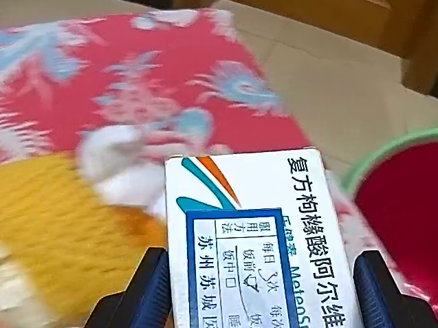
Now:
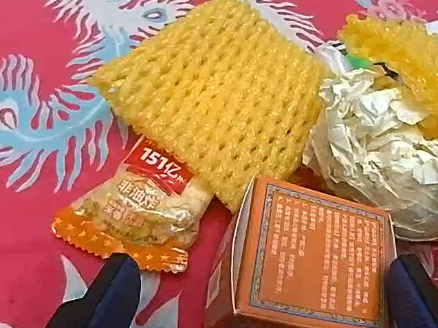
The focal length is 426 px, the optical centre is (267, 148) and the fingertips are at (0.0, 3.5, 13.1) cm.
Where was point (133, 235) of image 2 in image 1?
out of view
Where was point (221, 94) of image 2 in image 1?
out of view
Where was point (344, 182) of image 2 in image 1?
out of view
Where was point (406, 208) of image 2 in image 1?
[16, 324]
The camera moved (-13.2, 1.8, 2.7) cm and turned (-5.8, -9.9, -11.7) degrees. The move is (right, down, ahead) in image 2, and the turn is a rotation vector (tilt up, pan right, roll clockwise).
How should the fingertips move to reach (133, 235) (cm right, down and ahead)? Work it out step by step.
Match in image 1: out of view, so can't triangulate
Depth ≈ 14.8 cm
Right of the camera ≈ -4.9 cm
Down from the camera ≈ 3.2 cm
Offset = (right, down, depth) − fingertips = (-4.9, 3.2, 14.8) − (0.0, 3.5, 13.1) = (-4.9, -0.3, 1.7) cm
Between the fingers? no
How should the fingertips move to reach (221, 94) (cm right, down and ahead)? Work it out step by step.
Match in image 1: out of view, so can't triangulate
Depth ≈ 16.5 cm
Right of the camera = (x − centre x) × depth ÷ focal length = (221 − 267) × 16.5 ÷ 426 = -1.8 cm
Down from the camera = (y − centre y) × depth ÷ focal length = (94 − 148) × 16.5 ÷ 426 = -2.1 cm
Offset = (right, down, depth) − fingertips = (-1.8, -2.1, 16.5) − (0.0, 3.5, 13.1) = (-1.8, -5.6, 3.4) cm
Between the fingers? no
